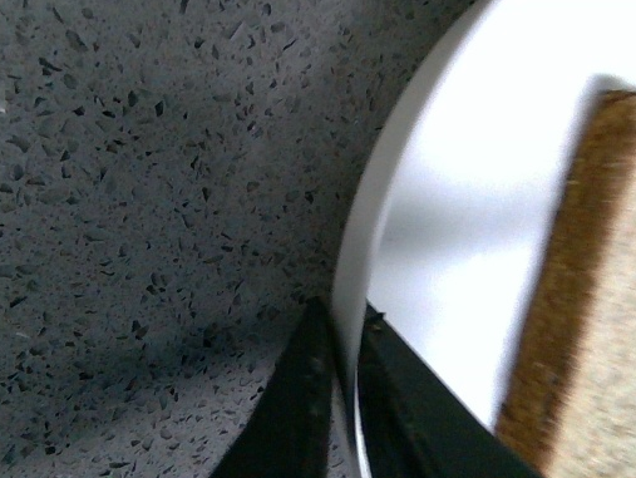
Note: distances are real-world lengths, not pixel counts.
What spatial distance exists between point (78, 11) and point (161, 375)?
0.070 meters

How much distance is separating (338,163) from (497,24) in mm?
45

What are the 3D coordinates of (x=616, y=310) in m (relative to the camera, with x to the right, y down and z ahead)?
(0.074, 0.018, 0.129)

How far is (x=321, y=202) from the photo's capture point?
11.1 cm

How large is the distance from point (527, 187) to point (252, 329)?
7.7cm

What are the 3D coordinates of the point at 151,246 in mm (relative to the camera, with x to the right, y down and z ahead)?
(-32, 1, 94)

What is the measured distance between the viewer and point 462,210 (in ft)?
0.393

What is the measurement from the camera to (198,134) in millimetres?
93

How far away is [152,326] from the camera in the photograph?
9.8cm

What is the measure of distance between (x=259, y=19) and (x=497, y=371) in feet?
0.354

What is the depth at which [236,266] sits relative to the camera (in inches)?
4.12

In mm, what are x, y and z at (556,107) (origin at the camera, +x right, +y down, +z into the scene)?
(59, -33, 126)

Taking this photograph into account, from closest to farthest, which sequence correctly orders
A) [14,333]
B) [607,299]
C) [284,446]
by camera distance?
[284,446] → [14,333] → [607,299]

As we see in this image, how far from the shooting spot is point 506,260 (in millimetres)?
131

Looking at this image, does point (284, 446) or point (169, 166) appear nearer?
point (284, 446)

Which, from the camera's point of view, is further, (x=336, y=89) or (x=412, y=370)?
(x=336, y=89)

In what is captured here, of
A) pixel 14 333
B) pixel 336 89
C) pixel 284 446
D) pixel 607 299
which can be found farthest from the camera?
pixel 607 299

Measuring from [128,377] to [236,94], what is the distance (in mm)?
60

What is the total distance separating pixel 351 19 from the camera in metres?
0.104

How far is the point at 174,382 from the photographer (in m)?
0.104

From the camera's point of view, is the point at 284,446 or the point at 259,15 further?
the point at 259,15

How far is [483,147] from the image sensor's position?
11.8 cm

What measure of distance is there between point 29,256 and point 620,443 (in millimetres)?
156
